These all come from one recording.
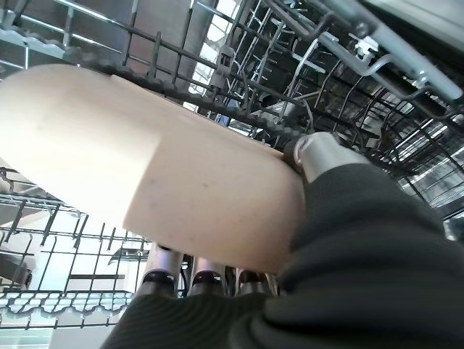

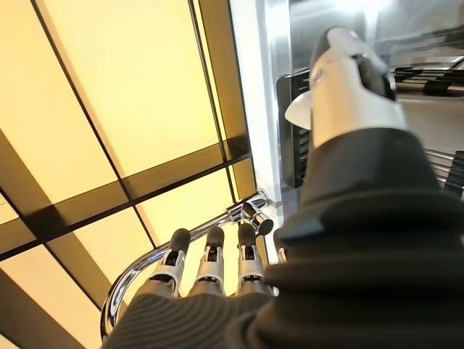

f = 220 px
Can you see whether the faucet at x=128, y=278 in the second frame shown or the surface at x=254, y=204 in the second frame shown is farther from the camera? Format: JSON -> {"answer": "surface at x=254, y=204 in the second frame shown"}
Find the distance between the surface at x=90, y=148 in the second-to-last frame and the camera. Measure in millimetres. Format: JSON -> {"answer_mm": 77}
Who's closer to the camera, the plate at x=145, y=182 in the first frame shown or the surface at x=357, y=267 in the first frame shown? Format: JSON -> {"answer": "surface at x=357, y=267 in the first frame shown"}
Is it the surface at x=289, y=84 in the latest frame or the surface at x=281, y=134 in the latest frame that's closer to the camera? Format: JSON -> {"answer": "surface at x=289, y=84 in the latest frame"}
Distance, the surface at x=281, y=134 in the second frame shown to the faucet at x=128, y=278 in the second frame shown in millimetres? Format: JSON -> {"answer_mm": 388}
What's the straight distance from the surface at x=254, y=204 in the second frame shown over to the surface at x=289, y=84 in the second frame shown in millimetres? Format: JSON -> {"answer_mm": 254}
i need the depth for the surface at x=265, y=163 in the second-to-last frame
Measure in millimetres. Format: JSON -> {"answer_mm": 91}
